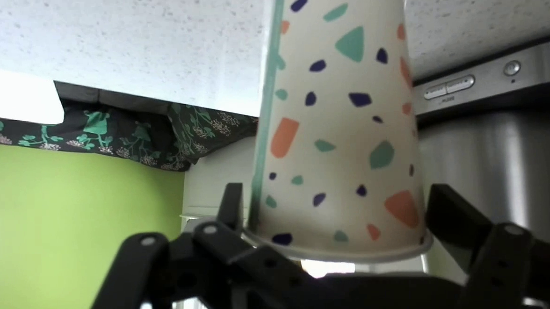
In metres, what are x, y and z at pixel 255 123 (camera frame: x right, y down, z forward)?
(-0.061, -0.097, 1.071)

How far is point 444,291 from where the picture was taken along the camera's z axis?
0.090m

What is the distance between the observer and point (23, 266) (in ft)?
5.524

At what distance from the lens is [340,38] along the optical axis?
132mm

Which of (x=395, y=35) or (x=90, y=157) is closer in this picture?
(x=395, y=35)

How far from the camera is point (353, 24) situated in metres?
0.133

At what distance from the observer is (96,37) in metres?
0.251

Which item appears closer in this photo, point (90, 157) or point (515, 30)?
point (515, 30)

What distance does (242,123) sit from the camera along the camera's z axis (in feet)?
3.591

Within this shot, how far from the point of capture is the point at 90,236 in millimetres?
1833

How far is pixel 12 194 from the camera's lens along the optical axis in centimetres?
169.5

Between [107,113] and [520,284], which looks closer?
[520,284]

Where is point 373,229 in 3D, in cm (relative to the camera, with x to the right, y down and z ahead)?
(3.5, 2.7, 12.4)

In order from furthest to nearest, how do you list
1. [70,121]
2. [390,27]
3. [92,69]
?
1. [70,121]
2. [92,69]
3. [390,27]

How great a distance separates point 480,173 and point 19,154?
6.786 feet

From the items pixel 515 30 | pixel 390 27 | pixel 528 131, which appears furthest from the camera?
pixel 528 131

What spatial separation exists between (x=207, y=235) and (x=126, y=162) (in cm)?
204.7

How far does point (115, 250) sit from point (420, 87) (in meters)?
1.973

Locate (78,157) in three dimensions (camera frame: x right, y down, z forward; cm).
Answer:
(-107.5, 1.5, 185.8)

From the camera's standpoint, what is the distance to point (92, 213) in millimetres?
1851

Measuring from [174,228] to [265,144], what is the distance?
2079mm

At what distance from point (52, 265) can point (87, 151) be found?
604 mm

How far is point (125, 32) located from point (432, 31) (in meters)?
0.211
